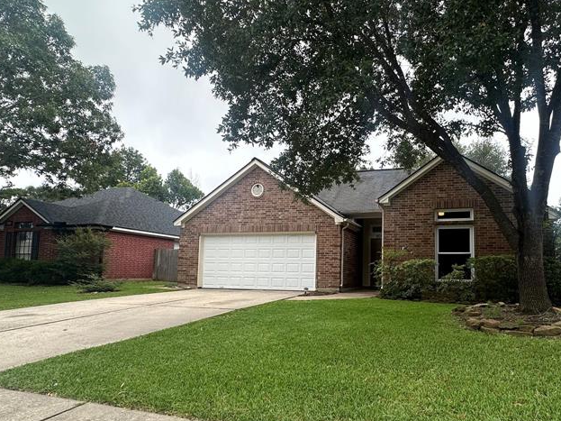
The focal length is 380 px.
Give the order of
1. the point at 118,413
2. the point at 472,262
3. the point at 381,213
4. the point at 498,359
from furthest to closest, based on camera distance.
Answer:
the point at 381,213 > the point at 472,262 > the point at 498,359 > the point at 118,413

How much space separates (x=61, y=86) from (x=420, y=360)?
18.1m

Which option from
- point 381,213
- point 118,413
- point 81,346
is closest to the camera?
point 118,413

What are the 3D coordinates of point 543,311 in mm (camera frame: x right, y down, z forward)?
(4582, 1756, 5789)

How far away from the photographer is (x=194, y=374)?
13.1 feet

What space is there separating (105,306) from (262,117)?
6.11 meters

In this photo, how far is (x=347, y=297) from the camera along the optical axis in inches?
436

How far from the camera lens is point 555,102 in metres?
5.82

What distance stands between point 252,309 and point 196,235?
24.9ft

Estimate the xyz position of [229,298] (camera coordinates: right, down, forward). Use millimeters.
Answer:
(-1368, 2588, 11216)

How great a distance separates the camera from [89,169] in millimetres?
18459

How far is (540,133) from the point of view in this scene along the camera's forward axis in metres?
6.14

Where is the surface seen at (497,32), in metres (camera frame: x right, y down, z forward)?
(2.82, -2.28, 4.68)

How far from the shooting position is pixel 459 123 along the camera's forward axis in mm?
7653

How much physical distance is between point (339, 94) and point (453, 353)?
12.9 ft

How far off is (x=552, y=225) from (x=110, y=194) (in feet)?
70.8

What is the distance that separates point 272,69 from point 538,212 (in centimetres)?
527

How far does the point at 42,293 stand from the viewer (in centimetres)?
1370

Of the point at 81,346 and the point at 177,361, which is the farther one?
the point at 81,346

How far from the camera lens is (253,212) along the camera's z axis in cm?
1471

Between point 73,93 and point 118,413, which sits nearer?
point 118,413

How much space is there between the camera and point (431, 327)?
584cm

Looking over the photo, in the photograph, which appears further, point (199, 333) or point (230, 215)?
point (230, 215)
